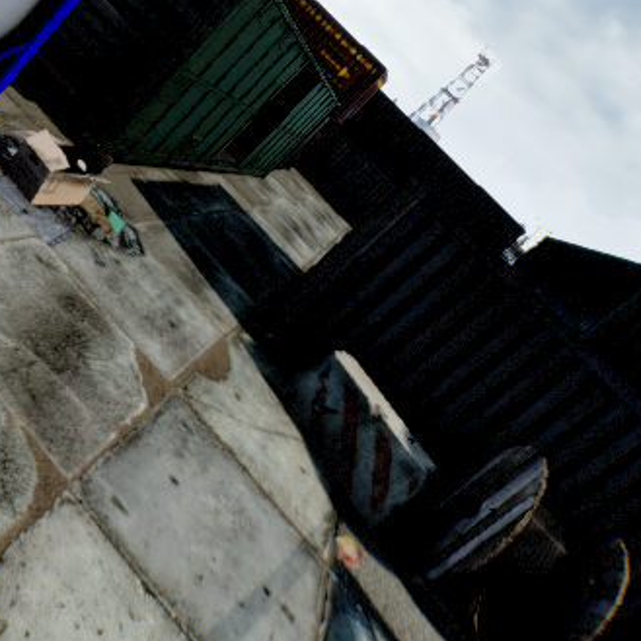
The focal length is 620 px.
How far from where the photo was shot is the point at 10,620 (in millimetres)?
3046

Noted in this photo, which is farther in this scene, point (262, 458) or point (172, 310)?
point (172, 310)

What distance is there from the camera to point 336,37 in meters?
24.5

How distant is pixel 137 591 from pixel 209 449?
184cm

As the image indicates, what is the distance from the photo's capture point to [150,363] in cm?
579

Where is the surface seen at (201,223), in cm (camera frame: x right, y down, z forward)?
(-211, -172, 1054)

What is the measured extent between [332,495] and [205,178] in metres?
8.44

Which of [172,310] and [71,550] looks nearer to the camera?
[71,550]

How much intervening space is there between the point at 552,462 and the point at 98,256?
5975mm

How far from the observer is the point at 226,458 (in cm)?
578

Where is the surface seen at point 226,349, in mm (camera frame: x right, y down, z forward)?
(-1164, 309, 7523)

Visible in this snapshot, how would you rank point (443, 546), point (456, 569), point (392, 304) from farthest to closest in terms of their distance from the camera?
1. point (392, 304)
2. point (443, 546)
3. point (456, 569)

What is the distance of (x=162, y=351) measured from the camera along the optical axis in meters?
6.14

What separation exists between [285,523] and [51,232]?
350cm

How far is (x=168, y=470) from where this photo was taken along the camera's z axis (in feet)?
16.1

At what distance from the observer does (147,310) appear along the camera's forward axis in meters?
6.47

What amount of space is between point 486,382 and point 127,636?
5749 mm

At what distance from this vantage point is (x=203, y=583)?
4418mm

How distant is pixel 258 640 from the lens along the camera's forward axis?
452 cm

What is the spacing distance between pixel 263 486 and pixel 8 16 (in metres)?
4.97

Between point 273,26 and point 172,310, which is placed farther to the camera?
point 273,26

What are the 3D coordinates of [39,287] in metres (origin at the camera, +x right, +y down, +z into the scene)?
(-2.42, -0.28, 5.07)

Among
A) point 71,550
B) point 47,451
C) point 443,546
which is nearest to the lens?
point 71,550
